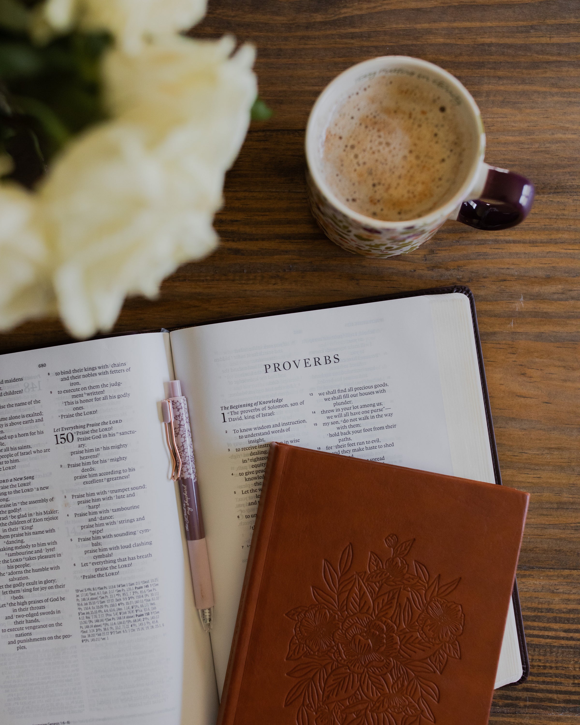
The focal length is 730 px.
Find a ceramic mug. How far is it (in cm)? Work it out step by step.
Location: (473, 183)
Endpoints: (306, 138), (530, 207)
Apparent size = √((530 − 306)² + (207 − 138)²) = 234 px
True size ≈ 11.5 cm
Depth = focal length × true size ÷ apparent size = 730 × 11.5 ÷ 234 = 35.9 cm
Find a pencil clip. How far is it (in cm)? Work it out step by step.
Location: (171, 439)
Endpoints: (165, 400), (176, 480)
Apparent size = √((176 − 165)² + (480 − 400)²) = 81 px
True size ≈ 4.6 cm
Depth = focal length × true size ÷ apparent size = 730 × 4.6 ÷ 81 = 41.5 cm
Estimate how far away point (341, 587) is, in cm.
40.4
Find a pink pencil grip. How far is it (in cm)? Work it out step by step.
Location: (201, 573)
Endpoints: (196, 539), (205, 608)
Apparent size = √((205 − 196)² + (608 − 539)²) = 70 px
True size ≈ 4.0 cm
Depth = focal length × true size ÷ apparent size = 730 × 4.0 ÷ 70 = 41.7 cm
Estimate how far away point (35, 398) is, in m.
0.418
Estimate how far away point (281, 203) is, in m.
0.418
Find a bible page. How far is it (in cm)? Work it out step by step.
Location: (304, 407)
Endpoints: (202, 505), (425, 299)
Apparent size = √((425 − 202)² + (505 − 299)²) = 304 px
True size ≈ 17.5 cm
Depth = focal length × true size ÷ apparent size = 730 × 17.5 ÷ 304 = 42.0 cm
